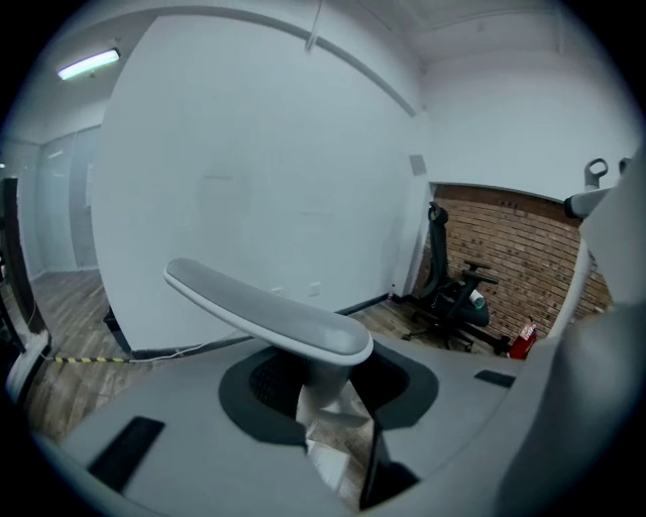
Q: Please report the distance between the lens and point (x=242, y=214). Roughly is fine.
A: Point (x=242, y=214) has a depth from the camera of 70 cm.
Q: Quick check: how far is point (x=201, y=317) from point (x=242, y=214)? Roughly is fine.
A: The direct distance between point (x=201, y=317) and point (x=242, y=214) works out to 63 cm.
Q: Please give distance of point (x=377, y=210) from point (x=244, y=336). Roughly is fine.
A: The vector from point (x=377, y=210) to point (x=244, y=336) has a length of 137 cm.
Q: Depth ordering question: point (x=340, y=202) in front of point (x=377, y=210) relative to the camera?
A: yes
Q: How far is point (x=201, y=317) from me, looking through this camera? Roughly is fine.
A: Point (x=201, y=317) lies at roughly 70 cm from the camera.
